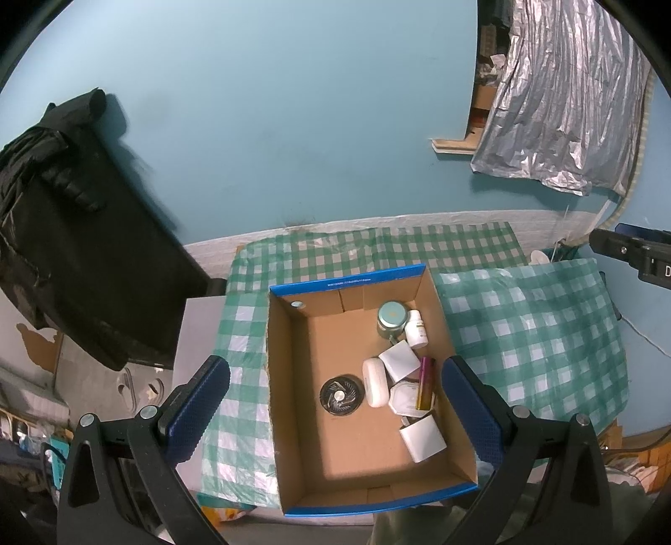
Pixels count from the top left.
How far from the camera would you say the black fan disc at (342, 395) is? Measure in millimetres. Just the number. 341
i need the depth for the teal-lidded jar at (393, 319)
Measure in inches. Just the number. 14.0
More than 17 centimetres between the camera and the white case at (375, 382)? Yes
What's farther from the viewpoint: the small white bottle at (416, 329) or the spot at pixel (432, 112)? spot at pixel (432, 112)
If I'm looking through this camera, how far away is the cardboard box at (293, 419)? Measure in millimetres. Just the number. 333
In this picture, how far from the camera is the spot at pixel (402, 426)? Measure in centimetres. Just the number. 33.0
